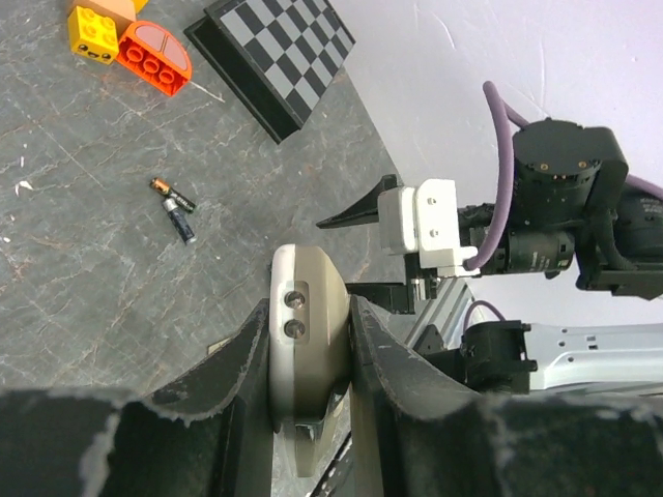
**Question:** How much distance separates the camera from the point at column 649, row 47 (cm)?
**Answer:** 61.5 centimeters

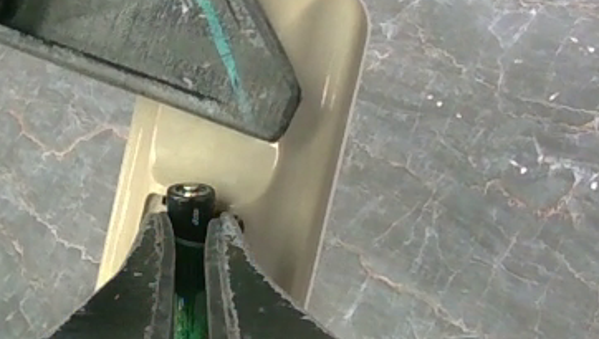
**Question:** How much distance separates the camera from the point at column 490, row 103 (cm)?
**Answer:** 38.4 centimeters

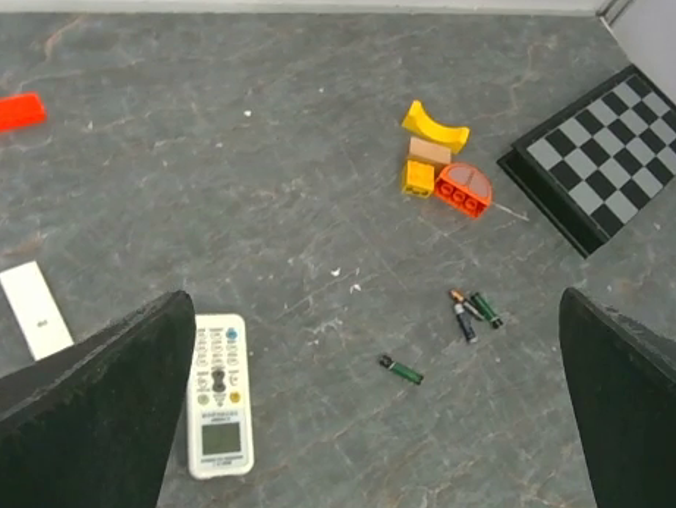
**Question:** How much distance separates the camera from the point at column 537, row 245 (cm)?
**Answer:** 71.7 centimeters

